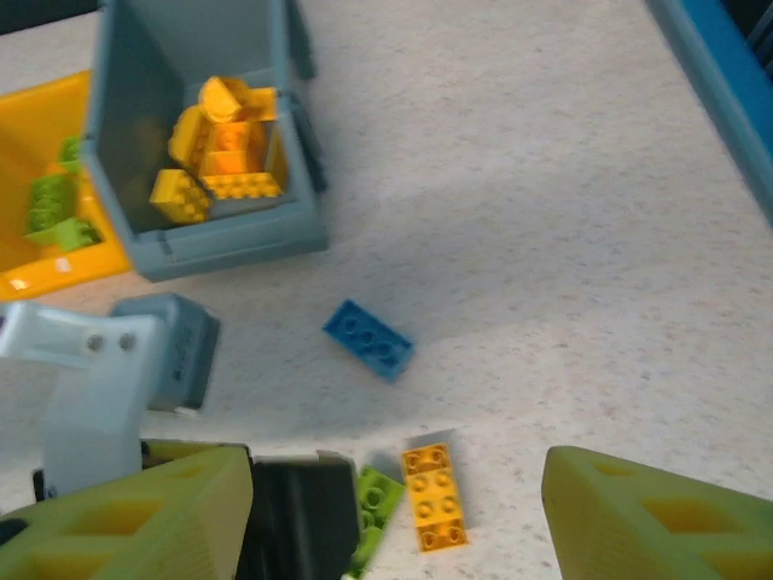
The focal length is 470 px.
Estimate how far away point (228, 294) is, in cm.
40.2
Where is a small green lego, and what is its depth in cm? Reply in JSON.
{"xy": [76, 235], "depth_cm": 40.5}
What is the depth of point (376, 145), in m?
0.437
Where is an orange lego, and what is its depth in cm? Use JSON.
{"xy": [439, 518], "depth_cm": 30.0}
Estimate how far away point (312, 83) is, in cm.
47.5
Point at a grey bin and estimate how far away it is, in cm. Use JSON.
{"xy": [162, 47], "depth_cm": 44.6}
